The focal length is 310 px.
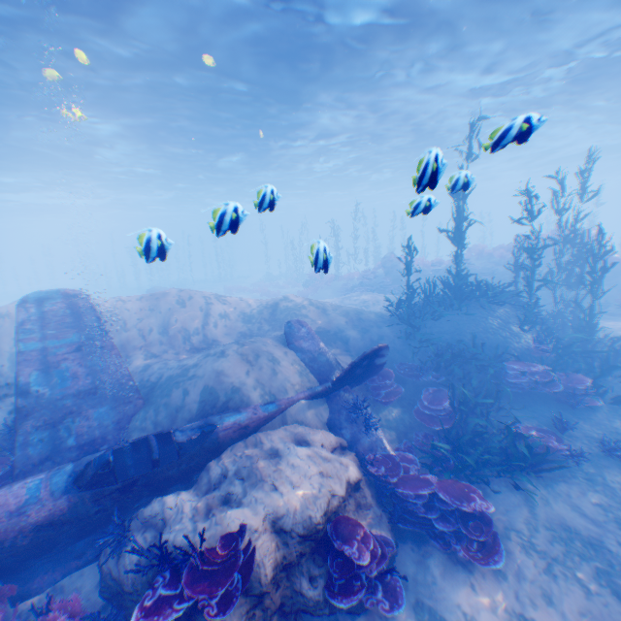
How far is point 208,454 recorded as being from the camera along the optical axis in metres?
6.71

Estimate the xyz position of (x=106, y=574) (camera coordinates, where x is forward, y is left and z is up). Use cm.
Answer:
(528, 347, -449)

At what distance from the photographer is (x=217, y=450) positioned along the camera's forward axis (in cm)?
683

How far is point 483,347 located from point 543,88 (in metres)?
17.8

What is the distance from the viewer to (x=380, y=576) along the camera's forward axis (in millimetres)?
5250

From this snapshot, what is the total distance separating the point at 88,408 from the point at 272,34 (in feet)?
46.7

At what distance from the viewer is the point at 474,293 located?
12.0 metres

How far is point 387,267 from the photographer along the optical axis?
23562 millimetres

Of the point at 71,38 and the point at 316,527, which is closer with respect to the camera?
the point at 316,527

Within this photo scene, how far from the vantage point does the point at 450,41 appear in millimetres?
13086

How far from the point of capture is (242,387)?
770cm

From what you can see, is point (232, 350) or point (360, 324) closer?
point (232, 350)

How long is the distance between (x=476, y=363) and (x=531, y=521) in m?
4.89

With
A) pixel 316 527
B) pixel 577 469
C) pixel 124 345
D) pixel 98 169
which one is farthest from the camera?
pixel 98 169

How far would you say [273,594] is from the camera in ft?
14.7

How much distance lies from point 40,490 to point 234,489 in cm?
342

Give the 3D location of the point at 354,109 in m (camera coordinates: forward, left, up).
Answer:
(19.20, -2.73, 12.45)

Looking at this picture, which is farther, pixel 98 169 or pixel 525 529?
pixel 98 169

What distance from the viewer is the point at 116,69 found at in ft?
44.0

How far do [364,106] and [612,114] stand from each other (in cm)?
2002

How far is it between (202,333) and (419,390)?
318 inches

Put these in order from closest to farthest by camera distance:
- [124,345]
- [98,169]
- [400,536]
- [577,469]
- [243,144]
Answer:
[400,536]
[577,469]
[124,345]
[243,144]
[98,169]

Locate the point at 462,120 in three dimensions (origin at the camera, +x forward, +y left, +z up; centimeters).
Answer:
(2250, -1100, 1375)
